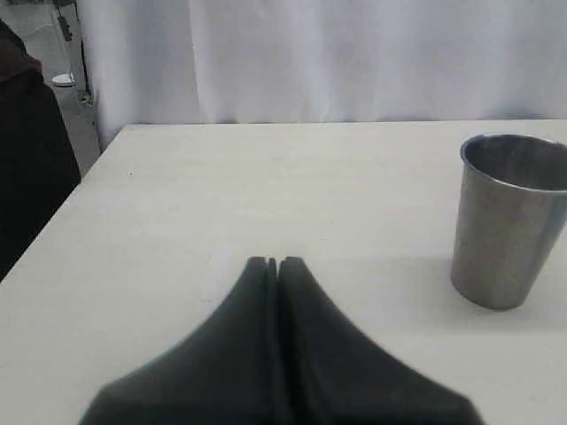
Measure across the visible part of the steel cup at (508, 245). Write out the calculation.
Physical span ≈ 13.8 cm
Endpoints: (503, 310), (517, 135)
Apparent span = √((517 − 503)² + (310 − 135)²) = 176 px
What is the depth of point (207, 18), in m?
0.574
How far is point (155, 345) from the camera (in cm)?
32.4
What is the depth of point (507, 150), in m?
0.349
